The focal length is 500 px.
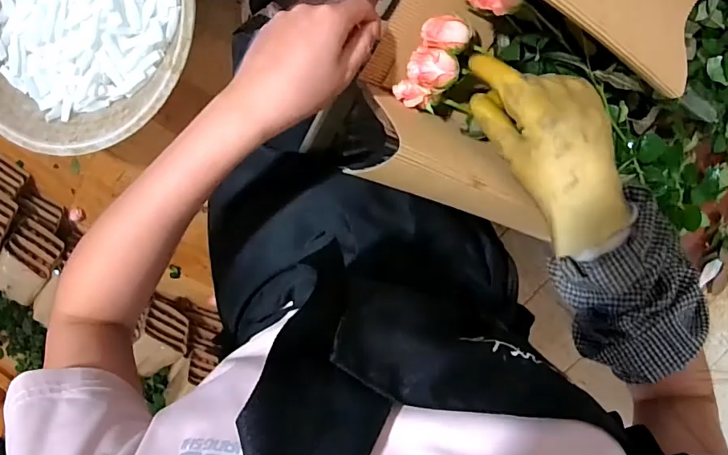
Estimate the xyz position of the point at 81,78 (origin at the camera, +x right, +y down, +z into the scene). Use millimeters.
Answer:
(-632, -305, 919)

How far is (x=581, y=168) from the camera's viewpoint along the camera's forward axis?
0.31 metres

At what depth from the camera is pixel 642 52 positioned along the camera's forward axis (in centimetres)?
32.6

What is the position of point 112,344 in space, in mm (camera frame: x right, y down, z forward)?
(-193, 90, 332)

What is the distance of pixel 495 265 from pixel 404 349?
243mm

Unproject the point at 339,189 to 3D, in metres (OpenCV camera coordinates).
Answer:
(-0.022, -0.032, 0.426)

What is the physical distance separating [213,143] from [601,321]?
1.057 ft

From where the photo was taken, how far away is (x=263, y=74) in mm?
318

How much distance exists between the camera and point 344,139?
51.1cm

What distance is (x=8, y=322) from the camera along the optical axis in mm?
1322

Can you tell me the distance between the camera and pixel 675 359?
0.33 meters

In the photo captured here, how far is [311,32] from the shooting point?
315mm

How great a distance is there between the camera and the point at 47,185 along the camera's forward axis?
1.30 meters

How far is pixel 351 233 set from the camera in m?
0.40
